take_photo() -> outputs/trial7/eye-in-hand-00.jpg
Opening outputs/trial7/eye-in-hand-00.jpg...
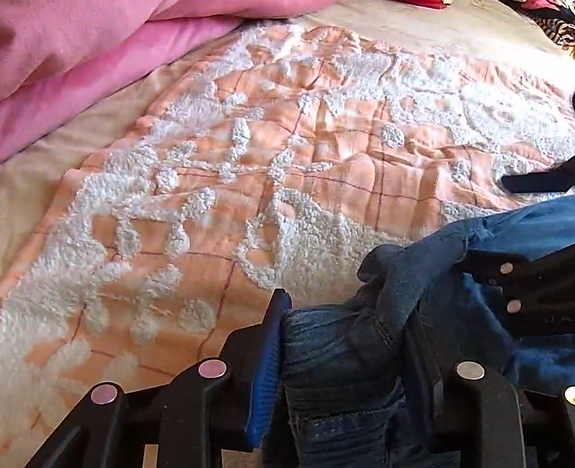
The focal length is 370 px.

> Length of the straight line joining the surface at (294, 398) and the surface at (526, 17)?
Approximately 172.9 centimetres.
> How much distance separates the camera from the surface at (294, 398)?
13.8 centimetres or so.
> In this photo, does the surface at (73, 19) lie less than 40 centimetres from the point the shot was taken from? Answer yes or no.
Yes
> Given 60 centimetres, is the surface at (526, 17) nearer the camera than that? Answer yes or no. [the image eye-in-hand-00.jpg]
No
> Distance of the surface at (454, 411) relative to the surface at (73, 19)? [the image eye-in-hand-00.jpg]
Best guess: 28.1 centimetres.
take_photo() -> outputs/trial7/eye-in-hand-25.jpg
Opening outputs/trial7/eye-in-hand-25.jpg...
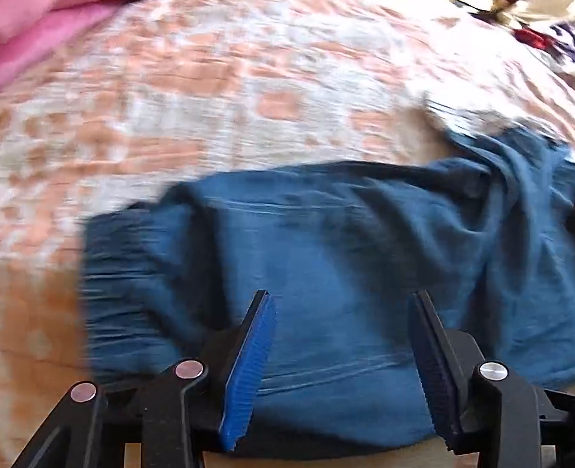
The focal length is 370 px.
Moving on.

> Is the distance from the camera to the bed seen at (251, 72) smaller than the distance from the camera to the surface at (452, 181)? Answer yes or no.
No
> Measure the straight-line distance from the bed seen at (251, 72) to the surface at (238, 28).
My estimate is 15.3 centimetres.
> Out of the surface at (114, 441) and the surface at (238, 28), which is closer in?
Looks like the surface at (114, 441).
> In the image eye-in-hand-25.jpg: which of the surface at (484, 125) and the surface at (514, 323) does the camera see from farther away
The surface at (484, 125), by depth.
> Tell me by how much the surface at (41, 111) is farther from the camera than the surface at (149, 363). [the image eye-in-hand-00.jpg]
10.6 centimetres more distance.
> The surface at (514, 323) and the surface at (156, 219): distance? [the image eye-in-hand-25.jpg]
I get 22.9 centimetres.
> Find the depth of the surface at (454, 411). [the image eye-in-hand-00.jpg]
It's 6.9 centimetres away.
